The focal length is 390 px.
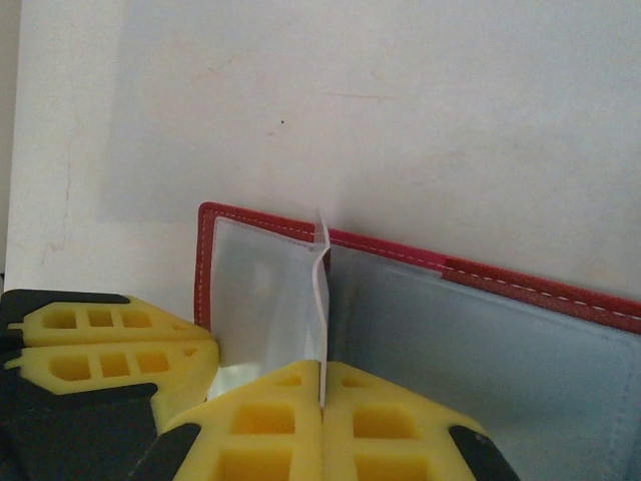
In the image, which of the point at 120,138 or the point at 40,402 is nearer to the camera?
the point at 40,402

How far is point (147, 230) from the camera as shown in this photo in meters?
0.211

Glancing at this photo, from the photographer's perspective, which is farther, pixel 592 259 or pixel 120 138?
pixel 120 138

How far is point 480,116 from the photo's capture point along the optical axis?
0.308 ft

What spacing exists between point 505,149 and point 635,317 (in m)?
0.043

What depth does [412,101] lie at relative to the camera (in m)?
0.106

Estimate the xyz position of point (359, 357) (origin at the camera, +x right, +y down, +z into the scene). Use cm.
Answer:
(1.2, 3.5, 11.8)

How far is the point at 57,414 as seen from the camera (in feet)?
0.324

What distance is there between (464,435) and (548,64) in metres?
0.077

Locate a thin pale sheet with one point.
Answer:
[323,291]

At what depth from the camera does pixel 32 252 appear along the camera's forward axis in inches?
15.04

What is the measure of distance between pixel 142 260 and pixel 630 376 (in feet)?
0.692

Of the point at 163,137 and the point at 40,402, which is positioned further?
the point at 163,137

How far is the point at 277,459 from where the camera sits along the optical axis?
5.9cm

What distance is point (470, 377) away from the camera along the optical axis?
0.313 feet

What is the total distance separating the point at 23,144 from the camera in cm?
40.3

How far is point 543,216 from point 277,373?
6.6 cm

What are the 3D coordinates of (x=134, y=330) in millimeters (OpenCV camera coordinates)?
(-64, 31, 137)
